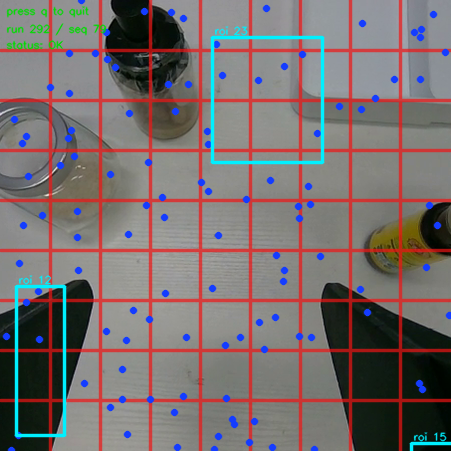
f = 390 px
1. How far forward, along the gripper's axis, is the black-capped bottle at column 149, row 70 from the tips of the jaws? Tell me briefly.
It's 18.2 cm.
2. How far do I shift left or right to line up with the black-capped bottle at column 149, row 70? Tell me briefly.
4.5 cm to the left, more or less.
